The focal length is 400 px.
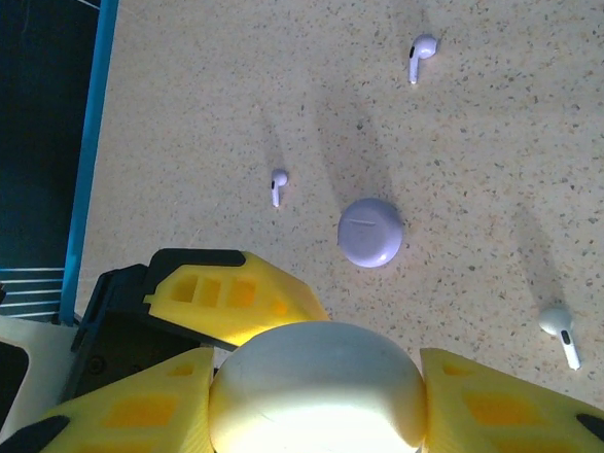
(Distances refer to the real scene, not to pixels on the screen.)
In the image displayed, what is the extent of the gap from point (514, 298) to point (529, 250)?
0.097ft

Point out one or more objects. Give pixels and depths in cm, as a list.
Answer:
- bench (498, 159): 24.7 cm
- charging case (370, 232): 27.9 cm
- white case (317, 411): 7.5 cm
- earbuds (423, 55): 27.7 cm

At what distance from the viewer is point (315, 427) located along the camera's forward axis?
0.075 metres

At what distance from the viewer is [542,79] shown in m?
0.234

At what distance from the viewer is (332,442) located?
0.077 meters

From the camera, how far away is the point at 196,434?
7.3cm

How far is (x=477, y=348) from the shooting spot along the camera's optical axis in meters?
0.248

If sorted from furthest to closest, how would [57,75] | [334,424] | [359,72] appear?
1. [57,75]
2. [359,72]
3. [334,424]

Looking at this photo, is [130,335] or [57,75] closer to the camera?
[130,335]

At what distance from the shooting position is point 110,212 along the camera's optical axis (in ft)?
1.852

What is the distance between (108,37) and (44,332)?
620 millimetres

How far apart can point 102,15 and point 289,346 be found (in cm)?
74.9

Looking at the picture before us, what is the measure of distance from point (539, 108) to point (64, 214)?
0.688 metres

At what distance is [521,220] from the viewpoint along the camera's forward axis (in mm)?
237

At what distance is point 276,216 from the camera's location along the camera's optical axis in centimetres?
36.4

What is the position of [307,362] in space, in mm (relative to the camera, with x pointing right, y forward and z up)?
(1, 77, -26)

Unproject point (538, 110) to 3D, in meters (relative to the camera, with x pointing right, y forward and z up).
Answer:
(0.142, 0.235, 0.069)

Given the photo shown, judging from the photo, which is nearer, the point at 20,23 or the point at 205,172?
the point at 205,172
